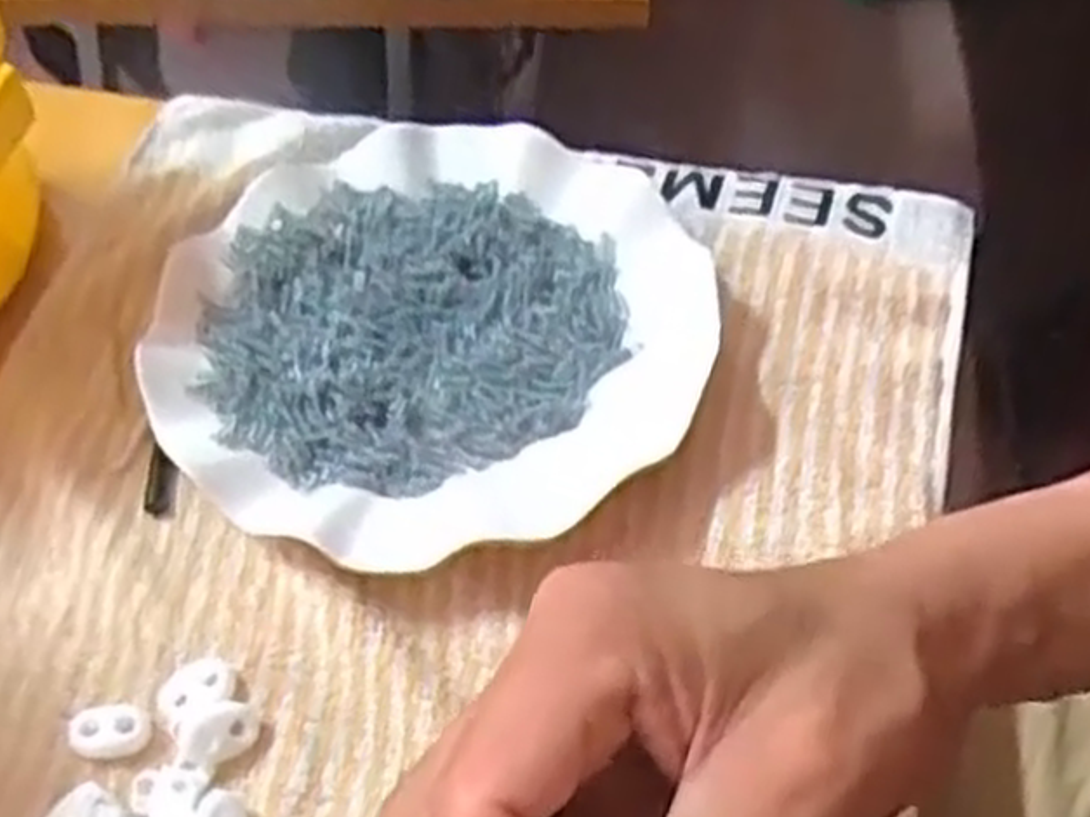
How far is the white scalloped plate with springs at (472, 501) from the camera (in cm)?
44.6
